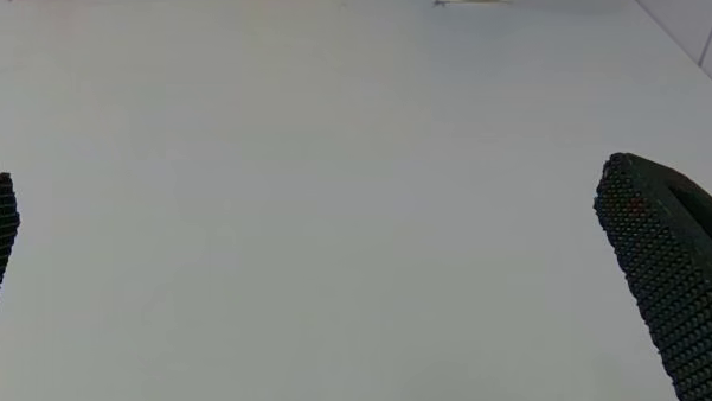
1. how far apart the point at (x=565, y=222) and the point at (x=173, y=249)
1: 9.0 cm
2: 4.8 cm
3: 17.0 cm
3
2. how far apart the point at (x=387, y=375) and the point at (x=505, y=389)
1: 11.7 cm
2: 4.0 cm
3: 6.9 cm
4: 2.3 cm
2
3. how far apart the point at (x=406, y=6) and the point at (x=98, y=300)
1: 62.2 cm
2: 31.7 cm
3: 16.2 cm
2
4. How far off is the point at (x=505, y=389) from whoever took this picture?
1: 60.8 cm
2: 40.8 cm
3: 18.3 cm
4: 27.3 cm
4
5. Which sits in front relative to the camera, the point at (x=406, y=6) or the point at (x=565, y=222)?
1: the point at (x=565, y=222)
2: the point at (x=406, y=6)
1
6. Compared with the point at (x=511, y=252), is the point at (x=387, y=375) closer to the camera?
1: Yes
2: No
1
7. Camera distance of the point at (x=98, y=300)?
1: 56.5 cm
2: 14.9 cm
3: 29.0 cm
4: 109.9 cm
3
